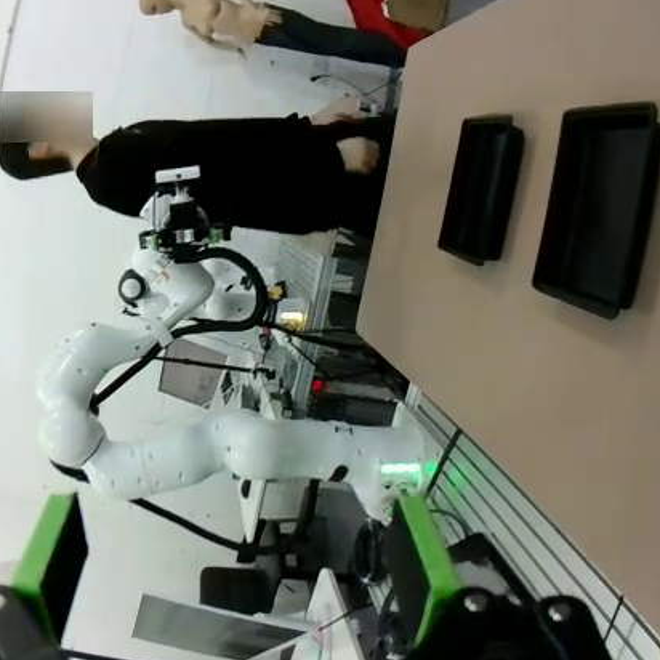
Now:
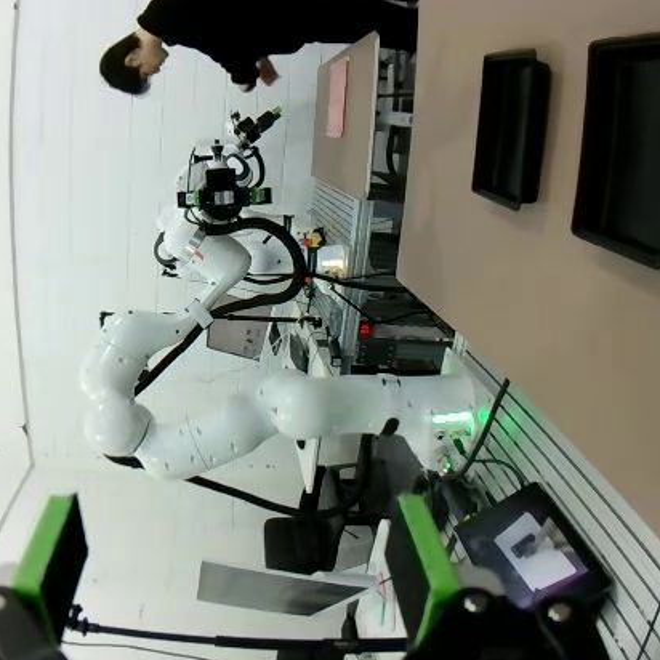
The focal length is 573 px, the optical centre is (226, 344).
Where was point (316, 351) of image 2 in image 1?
[267, 402]
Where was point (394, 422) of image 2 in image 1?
[343, 469]
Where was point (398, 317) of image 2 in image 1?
[350, 375]
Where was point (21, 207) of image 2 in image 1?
out of view
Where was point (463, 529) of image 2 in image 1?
hidden
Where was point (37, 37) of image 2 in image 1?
[26, 64]
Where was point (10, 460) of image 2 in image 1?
out of view
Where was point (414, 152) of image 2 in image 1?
[384, 210]
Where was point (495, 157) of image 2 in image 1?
[464, 216]
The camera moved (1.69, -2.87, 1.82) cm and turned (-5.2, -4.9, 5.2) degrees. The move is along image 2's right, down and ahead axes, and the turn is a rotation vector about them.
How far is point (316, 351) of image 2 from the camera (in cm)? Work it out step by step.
In image 1: (267, 402)
Lens distortion: small
Without the rotation = (267, 402) rotated by (5.2, 4.9, -5.2) degrees = (319, 344)
Shift in y = 344 - 351 = -7 px, too small to triangulate
Depth by eye: about 229.4 cm
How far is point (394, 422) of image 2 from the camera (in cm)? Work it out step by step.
In image 1: (343, 469)
Lens distortion: too large to triangulate
Depth by eye: about 100.3 cm
